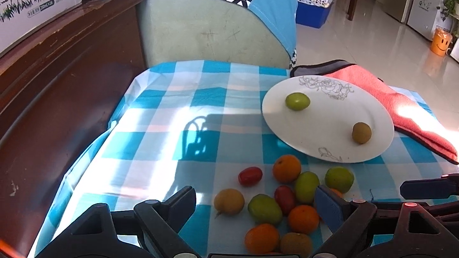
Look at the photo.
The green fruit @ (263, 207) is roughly 1 inch across.
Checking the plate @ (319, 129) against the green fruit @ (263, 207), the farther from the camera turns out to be the plate.
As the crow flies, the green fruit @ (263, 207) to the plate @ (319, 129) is 6 inches.
